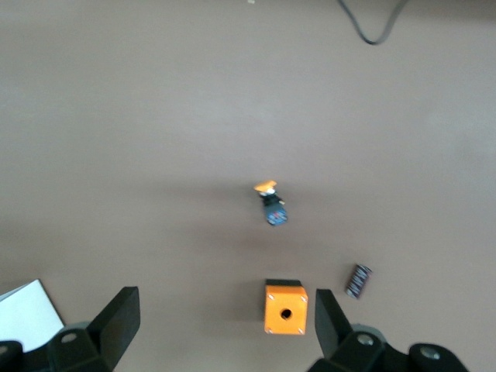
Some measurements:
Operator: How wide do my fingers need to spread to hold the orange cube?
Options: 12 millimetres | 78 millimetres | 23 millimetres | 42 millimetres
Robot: 78 millimetres
